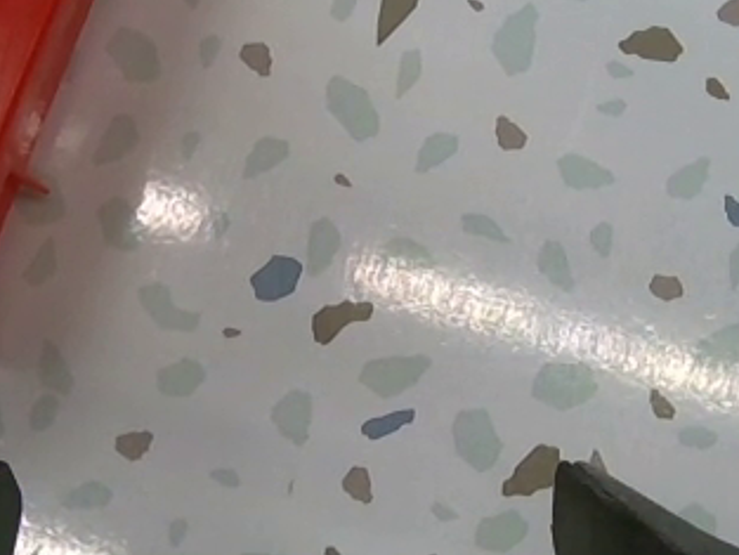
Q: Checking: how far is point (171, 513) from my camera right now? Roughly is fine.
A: 10 inches.
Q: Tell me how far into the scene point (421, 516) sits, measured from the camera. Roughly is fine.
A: 11 inches.
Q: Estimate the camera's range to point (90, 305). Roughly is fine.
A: 10 inches.
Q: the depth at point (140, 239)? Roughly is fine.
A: 11 inches.
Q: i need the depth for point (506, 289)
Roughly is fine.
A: 11 inches.
